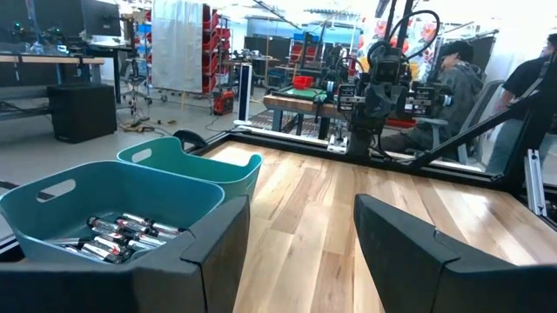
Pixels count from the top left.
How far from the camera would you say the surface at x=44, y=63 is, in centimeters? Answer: 287.1 cm
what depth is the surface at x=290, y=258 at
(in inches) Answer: 14.1 in
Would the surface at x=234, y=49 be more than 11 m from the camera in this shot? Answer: no
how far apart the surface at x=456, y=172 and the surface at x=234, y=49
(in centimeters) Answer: 495.1 cm
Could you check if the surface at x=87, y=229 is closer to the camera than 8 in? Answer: no
